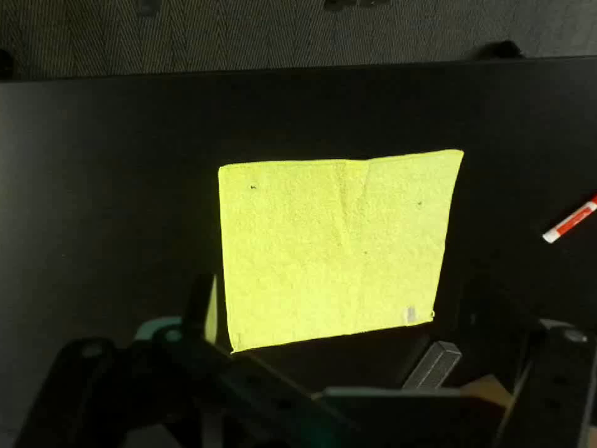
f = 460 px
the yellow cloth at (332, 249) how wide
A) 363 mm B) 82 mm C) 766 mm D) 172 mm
A) 363 mm

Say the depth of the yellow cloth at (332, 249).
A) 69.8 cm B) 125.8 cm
A) 69.8 cm

